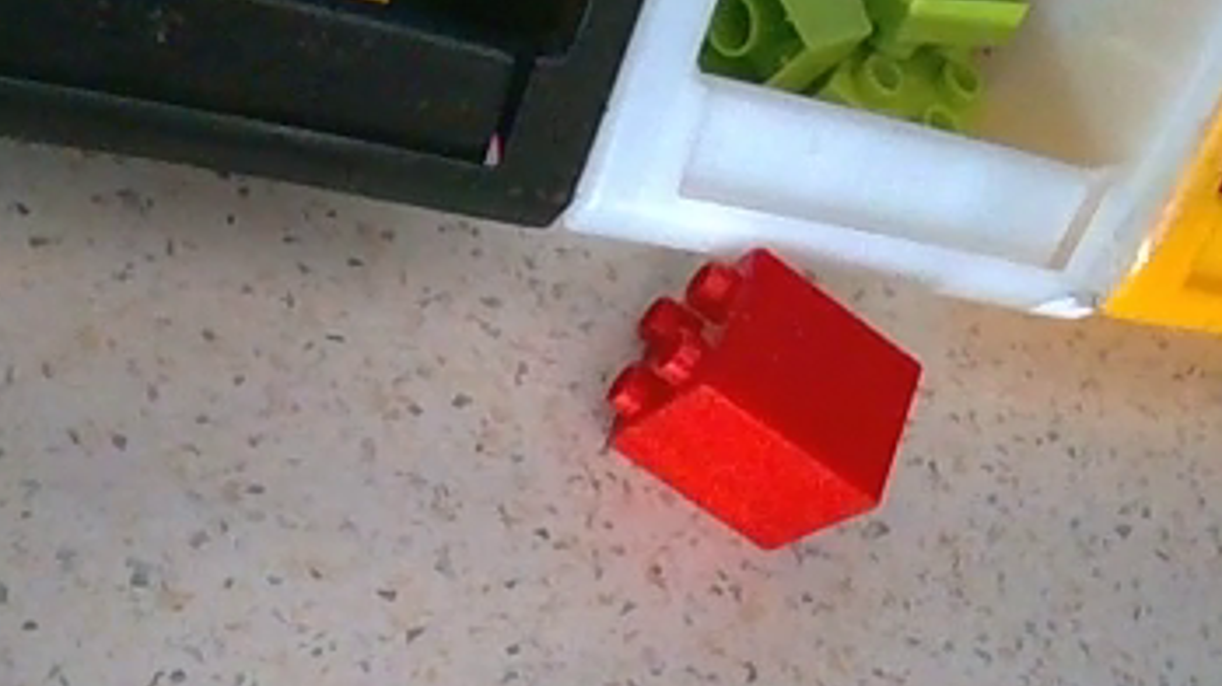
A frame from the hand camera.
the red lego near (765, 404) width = 2.0 in
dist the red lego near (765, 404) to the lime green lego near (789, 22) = 3.1 in
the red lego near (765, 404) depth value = 8.8 in
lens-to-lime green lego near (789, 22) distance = 9.9 in
